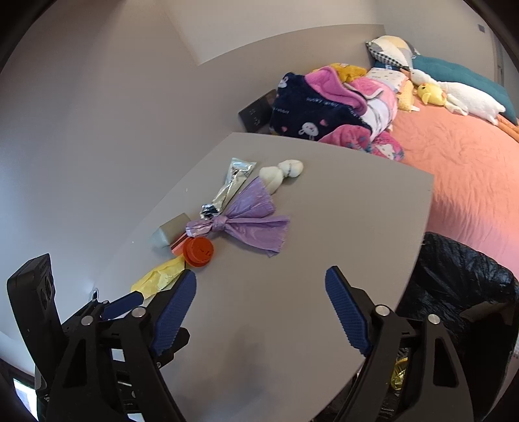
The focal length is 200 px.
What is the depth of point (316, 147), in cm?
34.4
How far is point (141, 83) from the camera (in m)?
0.294
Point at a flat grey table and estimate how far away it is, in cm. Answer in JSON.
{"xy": [308, 292], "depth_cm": 20.5}
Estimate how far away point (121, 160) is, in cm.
33.8
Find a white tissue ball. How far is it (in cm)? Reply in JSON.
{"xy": [279, 174], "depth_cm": 30.4}
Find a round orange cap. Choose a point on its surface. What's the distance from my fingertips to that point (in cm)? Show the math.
Where the fingertips would meet: pixel (262, 273), depth ≈ 12.9 cm
Round orange cap: pixel (198, 251), depth ≈ 25.3 cm
Ahead = object depth - fingertip depth = 25.3 - 12.9 = 12.4 cm
Right of the fingertips ≈ -8.4 cm
Down from the fingertips ≈ 0.8 cm
Straight-line distance = sqrt(ahead^2 + right^2 + down^2) = sqrt(12.4^2 + (-8.4)^2 + 0.8^2) = 15.0 cm
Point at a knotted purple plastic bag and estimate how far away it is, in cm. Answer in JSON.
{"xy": [246, 224], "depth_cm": 28.3}
